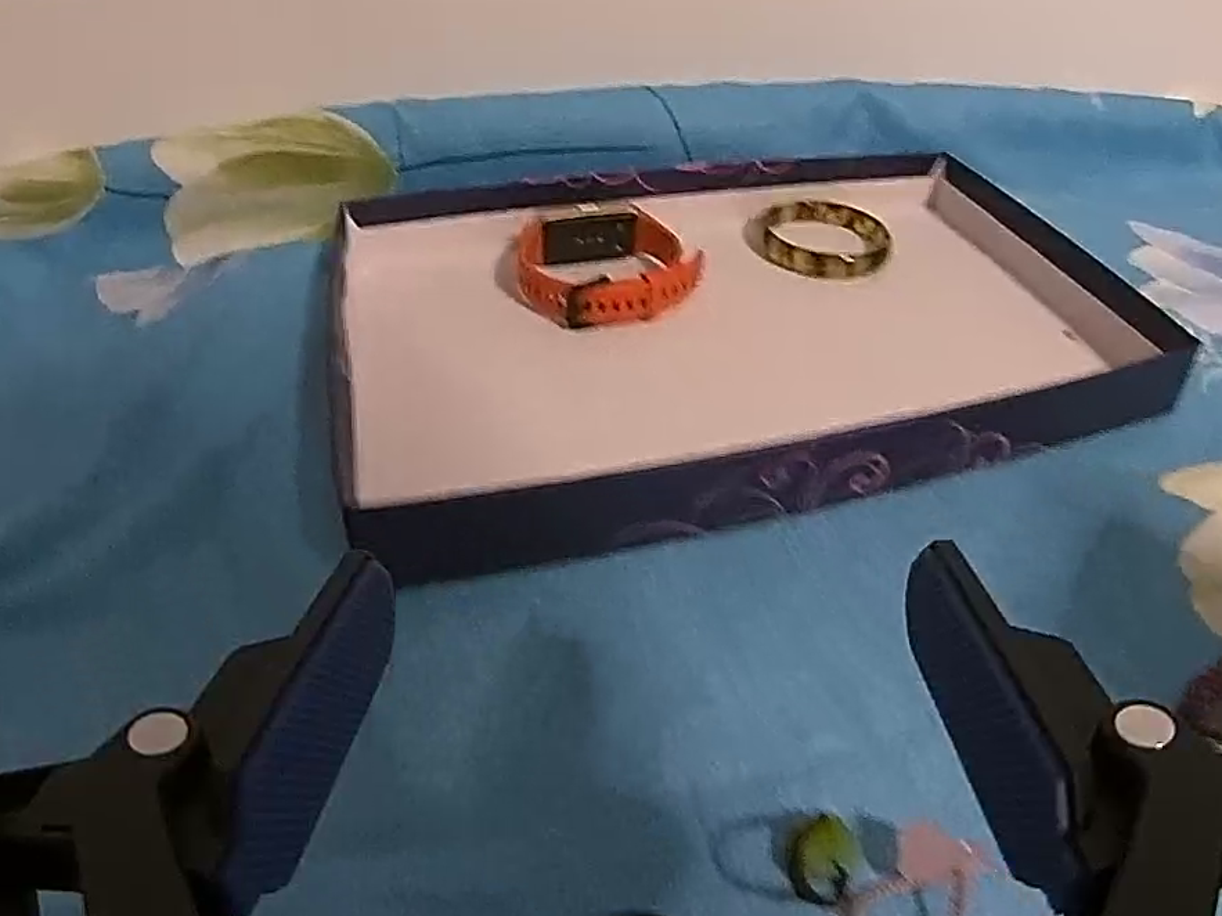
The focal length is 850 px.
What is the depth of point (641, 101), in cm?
43.2
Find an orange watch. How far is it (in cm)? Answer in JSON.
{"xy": [597, 234], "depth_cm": 35.0}
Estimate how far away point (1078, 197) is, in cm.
45.6
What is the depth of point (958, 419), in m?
0.238
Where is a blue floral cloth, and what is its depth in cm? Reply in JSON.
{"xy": [20, 496], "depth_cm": 21.5}
